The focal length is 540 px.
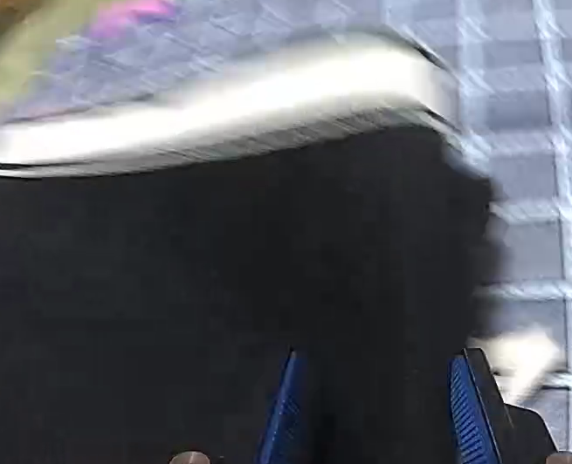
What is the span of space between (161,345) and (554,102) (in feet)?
0.686

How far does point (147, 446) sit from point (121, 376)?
0.032m

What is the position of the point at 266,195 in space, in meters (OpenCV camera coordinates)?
(-0.008, -0.014, 0.210)

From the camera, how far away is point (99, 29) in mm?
540

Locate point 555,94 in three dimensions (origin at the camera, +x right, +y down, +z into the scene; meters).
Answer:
(0.131, -0.069, 0.235)

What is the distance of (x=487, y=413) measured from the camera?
0.290 ft

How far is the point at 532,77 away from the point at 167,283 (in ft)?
0.658

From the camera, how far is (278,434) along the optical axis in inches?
3.56

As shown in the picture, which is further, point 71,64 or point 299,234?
point 71,64

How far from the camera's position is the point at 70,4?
0.696 m

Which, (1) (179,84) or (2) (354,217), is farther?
(1) (179,84)

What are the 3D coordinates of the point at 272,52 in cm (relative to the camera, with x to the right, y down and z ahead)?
(-1.1, -11.4, 33.1)

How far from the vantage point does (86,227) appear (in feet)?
0.809

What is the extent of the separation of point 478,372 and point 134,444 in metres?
0.126

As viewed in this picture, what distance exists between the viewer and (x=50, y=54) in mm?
590

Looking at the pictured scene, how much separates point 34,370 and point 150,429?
0.075 metres

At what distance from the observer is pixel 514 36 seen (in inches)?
10.34

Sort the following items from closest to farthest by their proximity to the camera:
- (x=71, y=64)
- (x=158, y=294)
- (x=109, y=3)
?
(x=158, y=294) < (x=71, y=64) < (x=109, y=3)

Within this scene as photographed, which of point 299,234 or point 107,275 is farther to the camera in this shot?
point 107,275

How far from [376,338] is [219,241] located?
7.6 centimetres

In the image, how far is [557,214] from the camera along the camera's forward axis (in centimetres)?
20.7

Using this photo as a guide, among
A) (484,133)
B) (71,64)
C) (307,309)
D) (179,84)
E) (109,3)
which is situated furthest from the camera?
(109,3)

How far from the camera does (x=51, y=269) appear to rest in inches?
9.55
